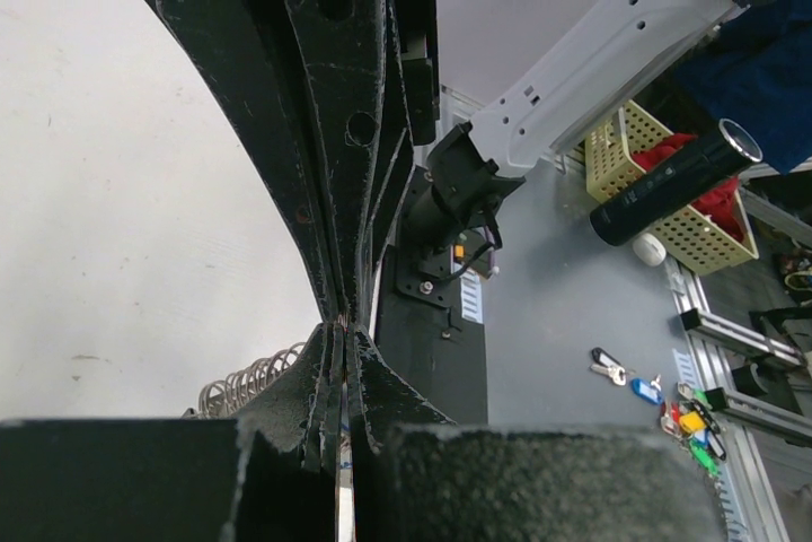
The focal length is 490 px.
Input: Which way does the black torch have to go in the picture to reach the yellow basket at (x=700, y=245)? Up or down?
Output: down
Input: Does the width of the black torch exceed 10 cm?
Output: no
